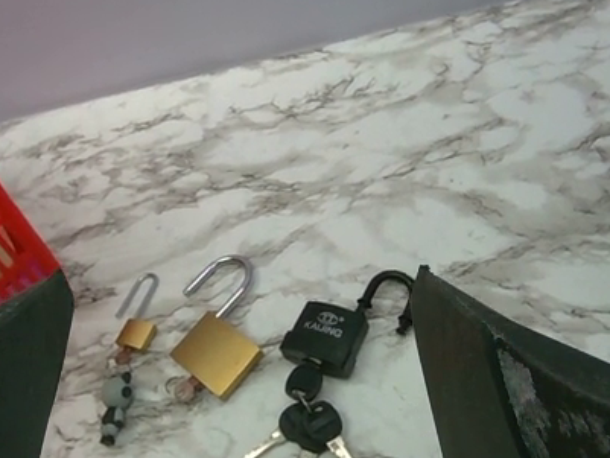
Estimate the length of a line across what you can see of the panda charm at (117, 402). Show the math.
Physical size: about 5.0 cm
Edge pixels: (116, 437), (118, 373)
Size in the image = sqrt((118 - 116)^2 + (437 - 373)^2) = 64 px
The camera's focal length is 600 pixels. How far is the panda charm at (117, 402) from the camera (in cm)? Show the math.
Distance from the camera = focal length * physical size / size in the image = 600 * 5.0 / 64 = 46.9 cm
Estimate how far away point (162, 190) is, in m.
0.660
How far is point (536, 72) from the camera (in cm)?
59.3
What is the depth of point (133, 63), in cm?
78.4
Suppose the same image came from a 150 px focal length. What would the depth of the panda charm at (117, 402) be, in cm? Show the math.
Distance from the camera = focal length * physical size / size in the image = 150 * 5.0 / 64 = 11.7 cm
